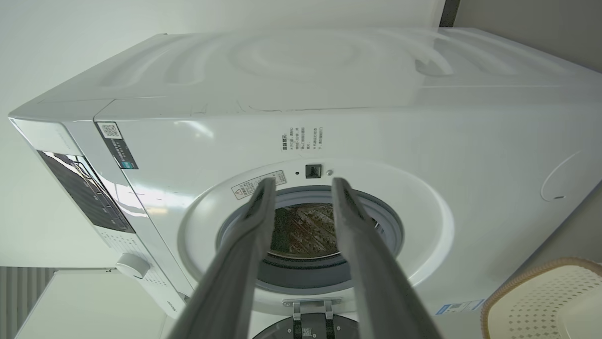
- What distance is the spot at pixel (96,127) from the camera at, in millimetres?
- The spot at pixel (96,127) lies at roughly 272 millimetres from the camera.
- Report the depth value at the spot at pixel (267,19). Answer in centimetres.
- The distance between the lens and the spot at pixel (267,19) is 73.7 centimetres.
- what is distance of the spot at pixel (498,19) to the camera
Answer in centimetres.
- The spot at pixel (498,19) sits 58.8 centimetres from the camera.
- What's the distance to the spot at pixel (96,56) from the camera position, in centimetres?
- Measured from the camera, the spot at pixel (96,56) is 74.5 centimetres away.
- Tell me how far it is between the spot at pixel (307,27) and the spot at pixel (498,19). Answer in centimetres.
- distance from the spot at pixel (307,27) to the spot at pixel (498,19) is roughly 50.0 centimetres
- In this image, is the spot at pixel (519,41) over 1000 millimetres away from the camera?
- no
